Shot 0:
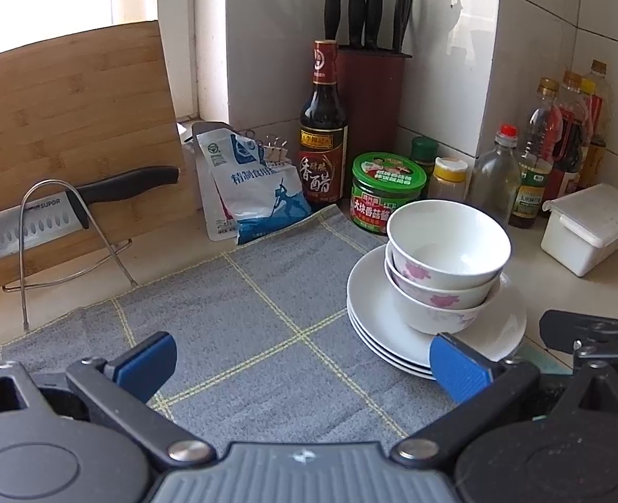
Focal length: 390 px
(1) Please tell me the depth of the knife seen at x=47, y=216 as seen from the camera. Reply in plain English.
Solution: It's about 33.3 centimeters away.
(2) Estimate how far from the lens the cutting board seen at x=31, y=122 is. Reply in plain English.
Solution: That's 31.4 centimeters.
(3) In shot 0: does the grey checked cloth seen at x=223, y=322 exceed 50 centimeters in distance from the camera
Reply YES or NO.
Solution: NO
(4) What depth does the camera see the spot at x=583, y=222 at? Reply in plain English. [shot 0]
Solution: Estimated at 43.3 centimeters.
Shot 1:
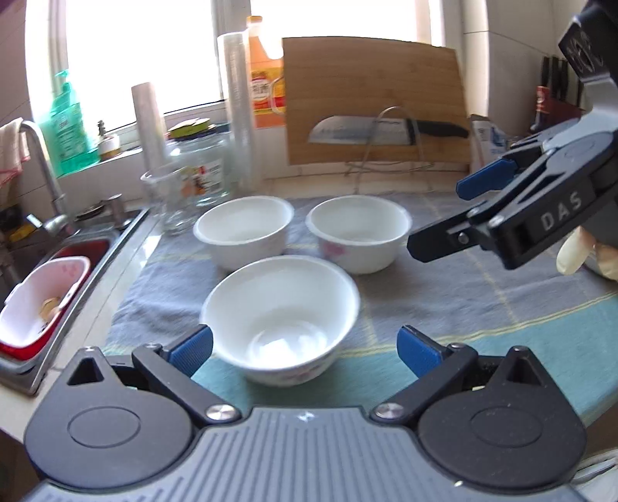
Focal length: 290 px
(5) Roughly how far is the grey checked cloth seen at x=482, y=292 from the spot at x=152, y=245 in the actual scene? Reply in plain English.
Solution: Around 43.1 centimeters.
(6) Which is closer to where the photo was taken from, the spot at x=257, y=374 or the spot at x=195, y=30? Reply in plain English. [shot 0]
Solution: The nearer one is the spot at x=257, y=374.
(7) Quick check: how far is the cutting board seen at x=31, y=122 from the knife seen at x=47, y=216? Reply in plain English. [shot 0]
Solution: I get 10.0 centimeters.
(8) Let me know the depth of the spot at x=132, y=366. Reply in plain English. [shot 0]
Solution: 10.5 centimeters.
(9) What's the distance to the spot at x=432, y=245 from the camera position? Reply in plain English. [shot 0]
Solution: Close to 35.4 centimeters.
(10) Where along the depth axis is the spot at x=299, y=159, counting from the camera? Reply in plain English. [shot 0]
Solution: It's 52.9 centimeters away.
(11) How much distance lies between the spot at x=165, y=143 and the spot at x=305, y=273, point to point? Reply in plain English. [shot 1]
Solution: About 39.7 centimeters, straight-line.
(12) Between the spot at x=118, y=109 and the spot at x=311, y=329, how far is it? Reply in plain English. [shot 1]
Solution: About 76.0 centimeters apart.
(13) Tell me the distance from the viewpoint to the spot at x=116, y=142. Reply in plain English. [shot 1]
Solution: Somewhere near 53.0 centimeters.
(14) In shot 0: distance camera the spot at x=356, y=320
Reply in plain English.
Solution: 34.0 centimeters from the camera.
